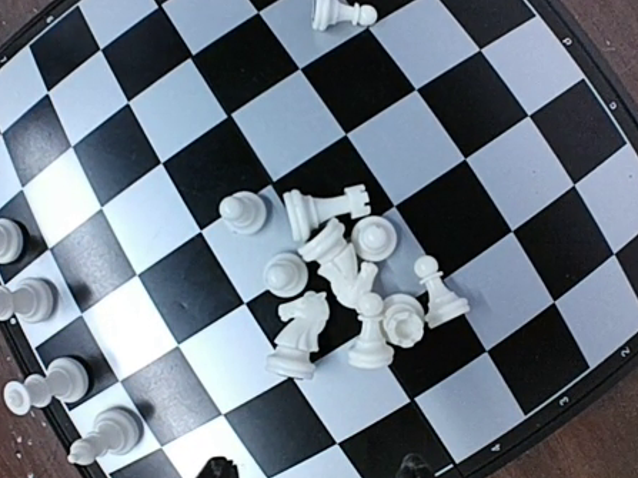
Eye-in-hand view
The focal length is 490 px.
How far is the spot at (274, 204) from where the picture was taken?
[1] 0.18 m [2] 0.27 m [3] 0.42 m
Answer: 1
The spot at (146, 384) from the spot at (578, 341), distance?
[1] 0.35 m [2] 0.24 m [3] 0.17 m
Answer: 3
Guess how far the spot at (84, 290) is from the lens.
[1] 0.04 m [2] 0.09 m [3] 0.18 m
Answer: 3
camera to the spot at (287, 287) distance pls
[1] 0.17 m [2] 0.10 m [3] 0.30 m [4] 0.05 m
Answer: 1
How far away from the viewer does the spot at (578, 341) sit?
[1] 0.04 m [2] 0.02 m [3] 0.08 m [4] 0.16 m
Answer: 4
